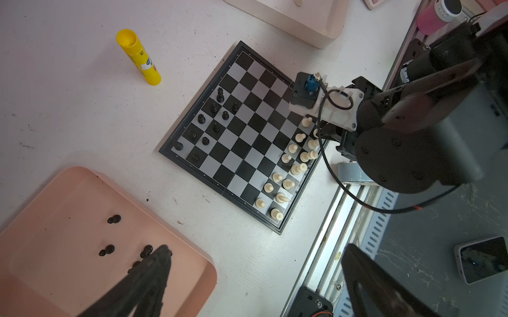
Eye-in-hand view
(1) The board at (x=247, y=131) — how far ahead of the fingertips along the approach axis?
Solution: around 24.9 cm
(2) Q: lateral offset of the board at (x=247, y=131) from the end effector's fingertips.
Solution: left 1.0 cm
